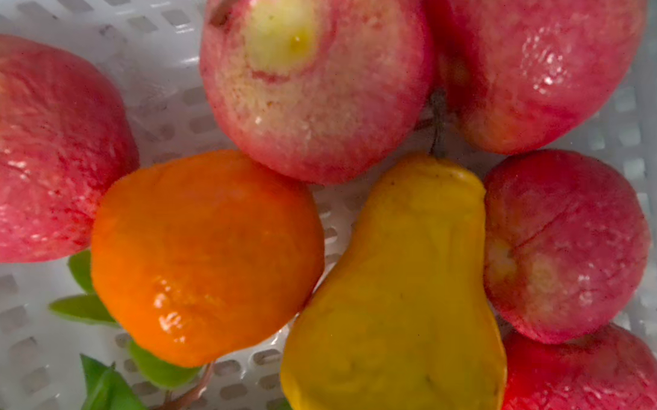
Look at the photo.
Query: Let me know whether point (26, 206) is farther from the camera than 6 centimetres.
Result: yes
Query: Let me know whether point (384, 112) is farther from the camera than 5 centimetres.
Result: yes
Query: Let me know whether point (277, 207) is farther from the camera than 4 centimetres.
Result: yes
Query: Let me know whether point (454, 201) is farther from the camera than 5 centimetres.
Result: yes
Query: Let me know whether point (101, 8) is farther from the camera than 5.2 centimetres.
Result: yes
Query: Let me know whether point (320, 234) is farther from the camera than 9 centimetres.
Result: yes
